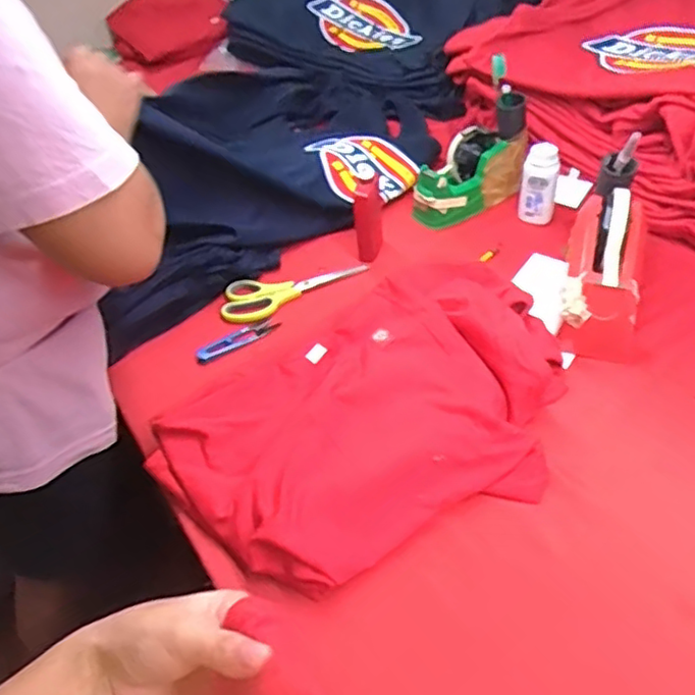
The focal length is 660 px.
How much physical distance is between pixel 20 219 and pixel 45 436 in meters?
0.262

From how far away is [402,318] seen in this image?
69.5 centimetres

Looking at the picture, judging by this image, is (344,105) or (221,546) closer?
(221,546)

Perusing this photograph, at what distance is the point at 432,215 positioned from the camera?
88.8 centimetres

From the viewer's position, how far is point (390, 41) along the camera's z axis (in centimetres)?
128.4

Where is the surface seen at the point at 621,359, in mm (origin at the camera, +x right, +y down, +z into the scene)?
(286, 12, 693)

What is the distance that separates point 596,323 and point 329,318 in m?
0.282

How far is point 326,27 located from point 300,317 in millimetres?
789

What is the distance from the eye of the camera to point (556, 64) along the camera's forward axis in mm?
938

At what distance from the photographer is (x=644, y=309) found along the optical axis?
74.5cm

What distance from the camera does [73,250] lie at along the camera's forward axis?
500 millimetres

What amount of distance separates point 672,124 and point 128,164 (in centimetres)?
62.2

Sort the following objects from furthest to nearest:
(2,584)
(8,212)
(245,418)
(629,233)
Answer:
(2,584) > (629,233) > (245,418) > (8,212)

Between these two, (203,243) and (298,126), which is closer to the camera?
(203,243)

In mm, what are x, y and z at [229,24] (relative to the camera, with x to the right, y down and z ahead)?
(-242, -664, 1366)

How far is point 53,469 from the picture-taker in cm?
63.7

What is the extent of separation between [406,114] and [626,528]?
759mm

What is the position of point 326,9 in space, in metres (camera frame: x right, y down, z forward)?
(-0.041, -0.659, 1.296)

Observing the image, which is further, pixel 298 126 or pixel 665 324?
pixel 298 126

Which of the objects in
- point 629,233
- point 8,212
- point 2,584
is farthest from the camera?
point 2,584

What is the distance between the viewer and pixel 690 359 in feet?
2.306

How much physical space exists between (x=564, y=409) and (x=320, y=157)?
0.481m

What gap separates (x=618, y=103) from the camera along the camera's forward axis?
0.865m
